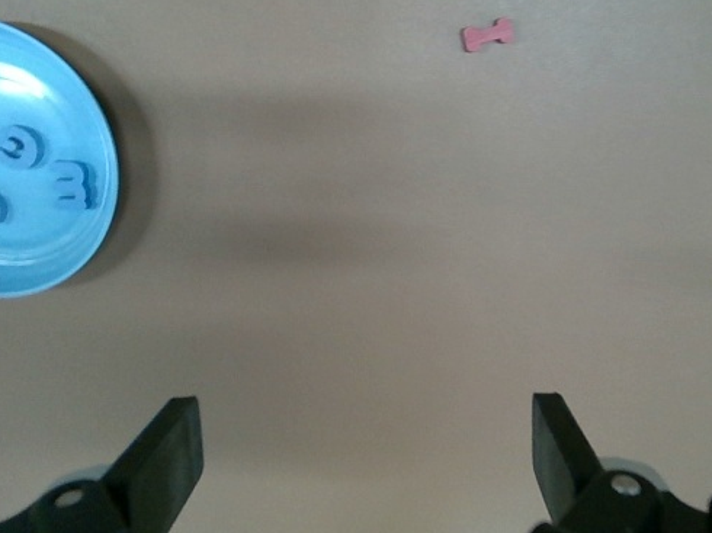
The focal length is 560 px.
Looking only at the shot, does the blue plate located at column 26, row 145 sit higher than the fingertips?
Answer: yes
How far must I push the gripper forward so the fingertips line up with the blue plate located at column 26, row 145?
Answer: about 0.233 meters
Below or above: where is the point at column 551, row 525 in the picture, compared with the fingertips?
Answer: below
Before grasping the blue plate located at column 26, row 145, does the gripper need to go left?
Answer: yes
